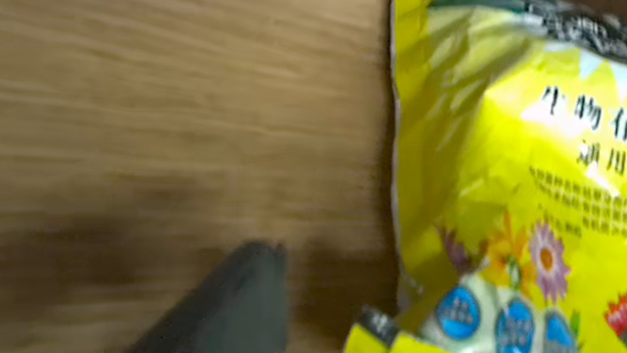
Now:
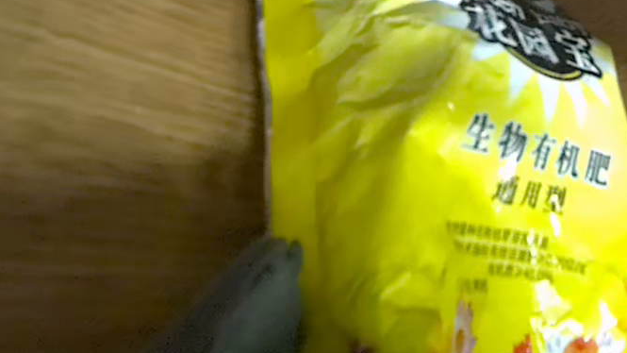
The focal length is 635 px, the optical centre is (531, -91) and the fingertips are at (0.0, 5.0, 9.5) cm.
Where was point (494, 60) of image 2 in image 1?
[564, 51]
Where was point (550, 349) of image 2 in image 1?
out of view
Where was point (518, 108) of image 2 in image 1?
[589, 84]
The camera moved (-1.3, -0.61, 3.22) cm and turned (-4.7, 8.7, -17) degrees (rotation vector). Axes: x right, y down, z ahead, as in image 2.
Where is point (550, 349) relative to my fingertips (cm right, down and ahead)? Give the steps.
Match in image 1: out of view, so can't triangulate
Depth by eye ≈ 9.7 cm
Right of the camera ≈ 0.3 cm
Down from the camera ≈ 6.3 cm
Offset = (right, down, depth) − fingertips = (0.3, 6.3, 9.7) − (0.0, 5.0, 9.5) = (0.3, 1.3, 0.2) cm
Between the fingers? maybe
